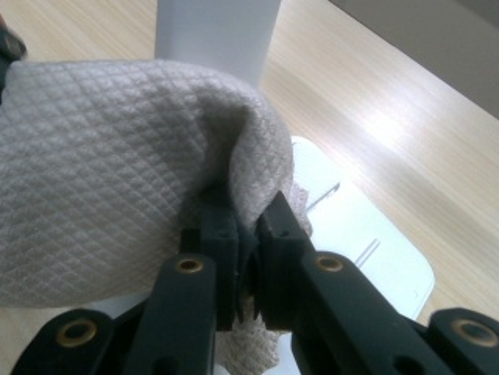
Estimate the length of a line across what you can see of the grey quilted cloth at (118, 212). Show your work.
Actual size ≈ 6.0 cm
Endpoints: (117, 62), (119, 294)
Apparent size = √((119 − 117)² + (294 − 62)²) = 232 px
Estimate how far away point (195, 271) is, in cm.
6.6
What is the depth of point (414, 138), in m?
0.318
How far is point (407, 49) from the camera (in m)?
1.437
